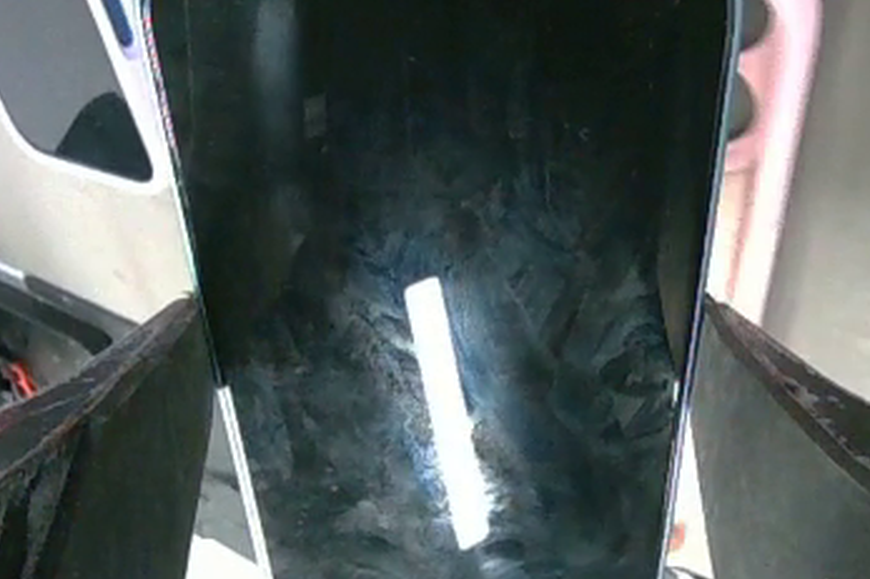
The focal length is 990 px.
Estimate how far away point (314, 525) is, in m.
0.164
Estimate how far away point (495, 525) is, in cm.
16.2
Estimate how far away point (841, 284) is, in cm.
17.2
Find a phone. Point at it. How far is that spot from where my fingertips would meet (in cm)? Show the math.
Where the fingertips would meet: pixel (458, 320), depth: about 14.9 cm
Phone: pixel (447, 114), depth: about 12.2 cm
Ahead = object depth - fingertip depth = 12.2 - 14.9 = -2.7 cm
Right of the fingertips: about -0.1 cm
Down from the fingertips: about -2.9 cm
Distance = sqrt(ahead^2 + right^2 + down^2) = sqrt((-2.7)^2 + (-0.1)^2 + (-2.9)^2) = 4.0 cm
